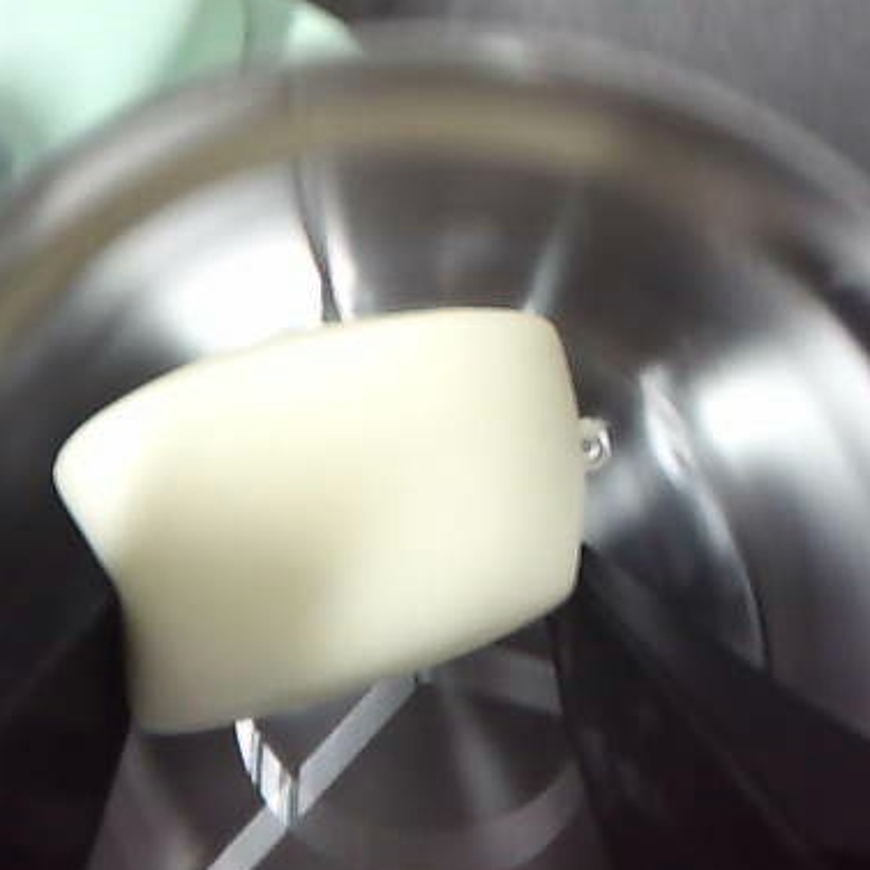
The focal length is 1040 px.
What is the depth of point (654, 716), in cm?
8.8
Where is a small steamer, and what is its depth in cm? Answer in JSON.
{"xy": [511, 121], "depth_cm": 12.7}
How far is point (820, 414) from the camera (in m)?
0.130
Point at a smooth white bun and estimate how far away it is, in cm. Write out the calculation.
Position in the image: (338, 501)
Opposite edges: (111, 574), (577, 438)
Span in pixels = √((577 - 111)² + (574 - 438)²) = 485 px
True span ≈ 5.0 cm
Depth = focal length · true span / span in pixels = 1040 · 5.0 / 485 = 10.7 cm
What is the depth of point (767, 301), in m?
0.126
